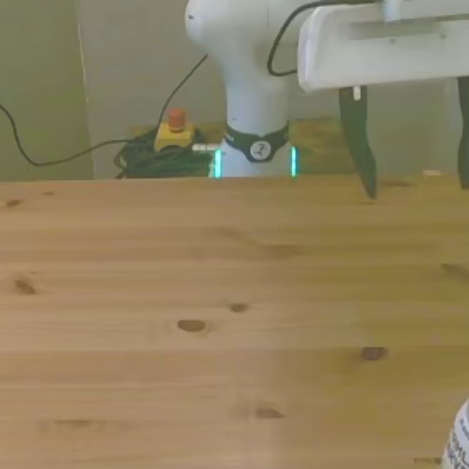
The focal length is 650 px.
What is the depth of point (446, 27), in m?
0.570
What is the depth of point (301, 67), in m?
0.580
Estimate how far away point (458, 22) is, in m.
0.569
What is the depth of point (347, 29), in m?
0.570
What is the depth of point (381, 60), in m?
0.570
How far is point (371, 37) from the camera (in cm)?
56.8
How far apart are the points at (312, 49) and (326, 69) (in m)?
0.021
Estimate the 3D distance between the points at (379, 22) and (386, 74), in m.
0.045
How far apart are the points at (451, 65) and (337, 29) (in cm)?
10.4
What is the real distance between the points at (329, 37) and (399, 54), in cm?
6.3
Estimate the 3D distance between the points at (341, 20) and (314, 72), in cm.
5.1
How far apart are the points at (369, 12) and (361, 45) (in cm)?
2.9
